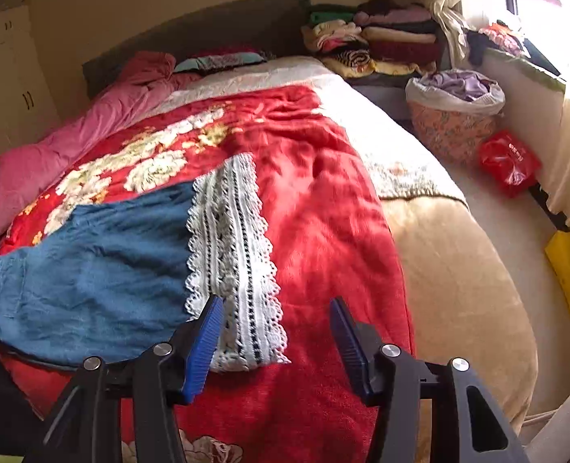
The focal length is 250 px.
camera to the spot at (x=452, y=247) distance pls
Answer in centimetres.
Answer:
Approximately 18.8 centimetres
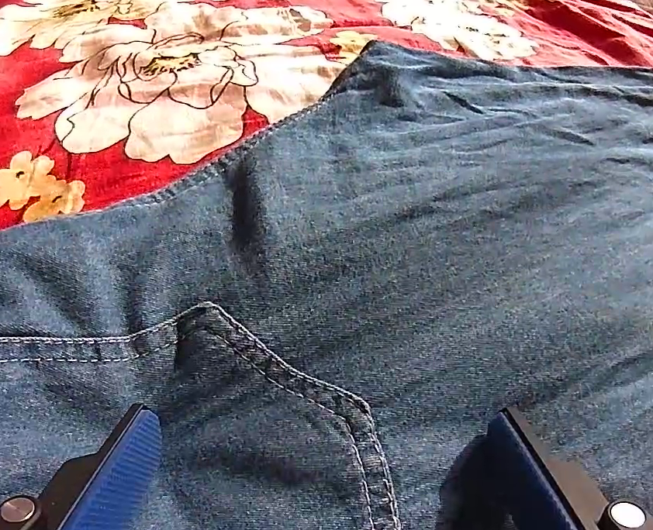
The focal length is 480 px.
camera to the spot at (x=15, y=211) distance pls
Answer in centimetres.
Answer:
Approximately 14.3 centimetres
